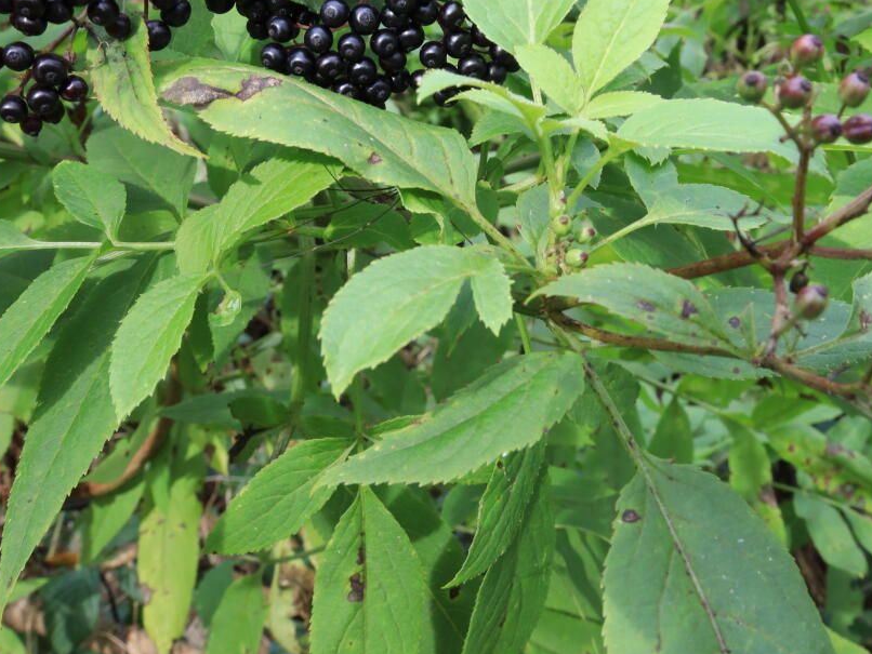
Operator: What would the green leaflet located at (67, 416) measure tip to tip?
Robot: Roughly 8.0 centimetres
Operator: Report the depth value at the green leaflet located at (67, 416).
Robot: Roughly 28.7 centimetres
